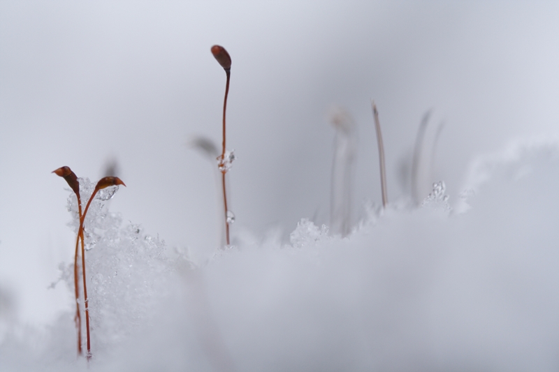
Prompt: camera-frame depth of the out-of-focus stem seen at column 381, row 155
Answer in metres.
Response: 0.061 m.

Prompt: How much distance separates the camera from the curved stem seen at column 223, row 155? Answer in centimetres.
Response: That's 5.1 cm.

